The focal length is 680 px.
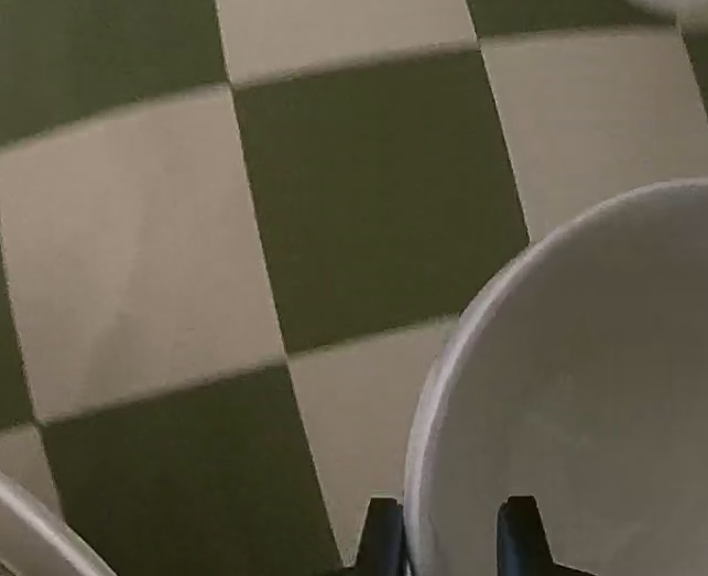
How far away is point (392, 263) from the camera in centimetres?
19.5

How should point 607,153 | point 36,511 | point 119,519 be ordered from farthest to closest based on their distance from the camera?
point 607,153 → point 119,519 → point 36,511

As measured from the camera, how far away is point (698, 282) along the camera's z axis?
0.425 ft

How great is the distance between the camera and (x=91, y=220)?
0.19 meters

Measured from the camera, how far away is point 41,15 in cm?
19.0

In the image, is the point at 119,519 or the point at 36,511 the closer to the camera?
the point at 36,511

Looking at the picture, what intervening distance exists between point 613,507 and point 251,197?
128 mm

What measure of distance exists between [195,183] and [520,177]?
0.319 feet

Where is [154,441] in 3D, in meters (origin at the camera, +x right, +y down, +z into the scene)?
(-0.058, 0.043, 0.185)

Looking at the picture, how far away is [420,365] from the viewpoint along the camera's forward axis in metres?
0.19

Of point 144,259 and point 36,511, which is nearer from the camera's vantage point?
point 36,511

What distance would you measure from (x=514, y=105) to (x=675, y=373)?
102 millimetres

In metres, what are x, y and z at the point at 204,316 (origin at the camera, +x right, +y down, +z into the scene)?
(-0.043, 0.008, 0.189)

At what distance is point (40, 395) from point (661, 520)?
172mm

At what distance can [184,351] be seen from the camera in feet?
0.61

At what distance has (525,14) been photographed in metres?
0.20

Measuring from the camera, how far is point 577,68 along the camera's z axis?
0.674 feet

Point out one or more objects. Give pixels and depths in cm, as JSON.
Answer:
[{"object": "desk", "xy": [177, 164], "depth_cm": 19.1}, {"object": "plain white bowl", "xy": [666, 439], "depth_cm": 13.8}]
